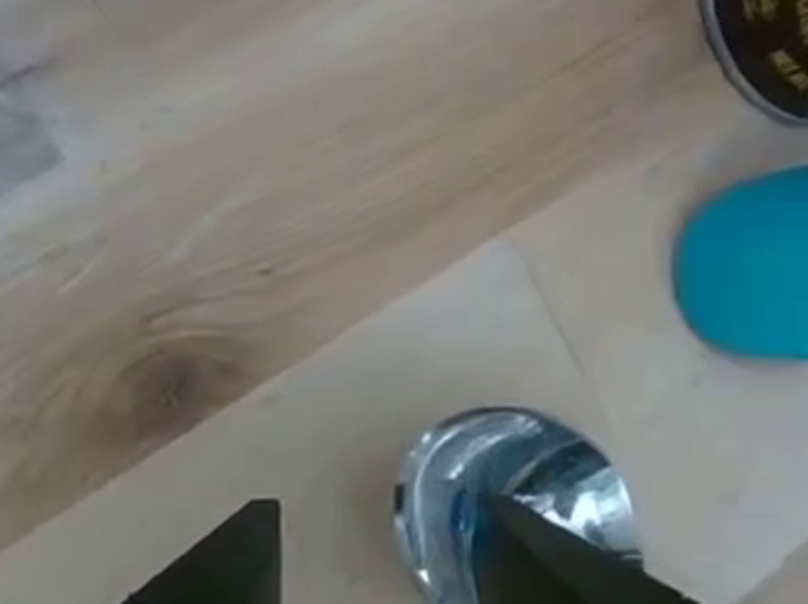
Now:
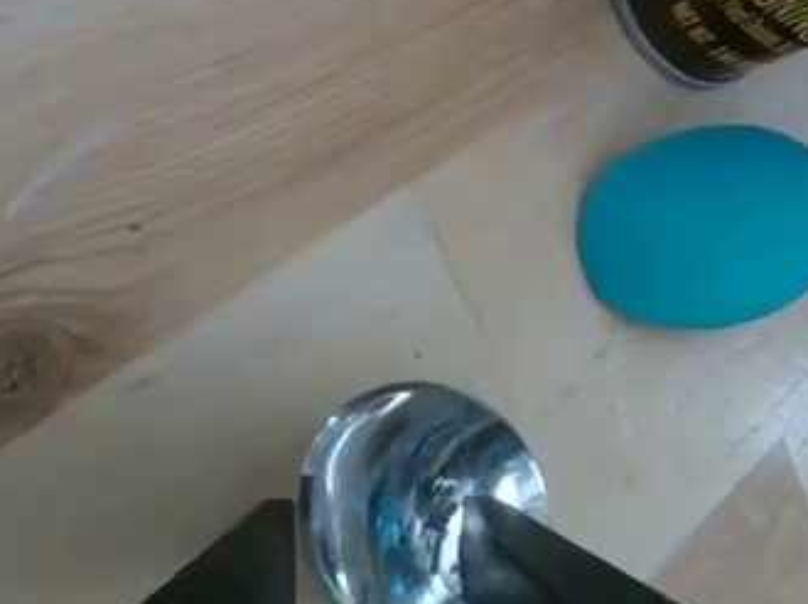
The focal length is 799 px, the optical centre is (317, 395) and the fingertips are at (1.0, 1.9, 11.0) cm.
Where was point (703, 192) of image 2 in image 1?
[801, 230]
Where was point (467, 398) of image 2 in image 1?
[549, 422]
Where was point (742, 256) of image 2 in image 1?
out of view
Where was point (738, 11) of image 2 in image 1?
out of view
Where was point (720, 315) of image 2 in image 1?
out of view
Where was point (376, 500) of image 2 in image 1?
[458, 509]
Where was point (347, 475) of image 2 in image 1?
[432, 486]
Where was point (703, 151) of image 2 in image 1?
[805, 188]
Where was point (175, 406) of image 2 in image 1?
[296, 421]
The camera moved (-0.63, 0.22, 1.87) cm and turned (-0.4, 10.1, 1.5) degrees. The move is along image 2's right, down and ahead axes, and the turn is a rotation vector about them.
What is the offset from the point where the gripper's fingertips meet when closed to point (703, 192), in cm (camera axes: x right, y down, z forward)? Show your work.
Match in image 1: (801, 230)
Lens distortion: small
Corrected for the turn = (801, 230) rotated by (0.4, -10.1, -1.5) degrees = (622, 228)
Shift in x = 622 - 703 = -81 px
Pixels from centre = 622 - 317 = 305 px
Depth = (focal length · move right - pixels from centre · move ahead) / shift = (799 · (-0.63) - 305 · 1.87) / (-81) = (-503.37 - 570.35) / (-81) = -1073.72 / (-81) = 13.3 cm
Right of the camera = (x - centre x) · depth / focal length = (703 - 317) · 13.3 / 799 = 6.4 cm
Down from the camera = (y - centre y) · depth / focal length = (192 - 395) · 13.3 / 799 = -3.4 cm
From the fingertips = (right, down, depth) - fingertips = (6.4, -3.4, 13.3) - (1.0, 1.9, 11.0) = (5.4, -5.3, 2.3) cm
Between the fingers? no
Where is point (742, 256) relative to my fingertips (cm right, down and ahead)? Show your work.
Match in image 1: out of view, so can't triangulate
Depth ≈ 14.1 cm
Right of the camera = (x - centre x) · depth / focal length = (742 - 317) · 14.1 / 799 = 7.5 cm
Down from the camera = (y - centre y) · depth / focal length = (256 - 395) · 14.1 / 799 = -2.5 cm
From the fingertips = (right, down, depth) - fingertips = (7.5, -2.5, 14.1) - (1.0, 1.9, 11.0) = (6.5, -4.4, 3.1) cm
Between the fingers? no
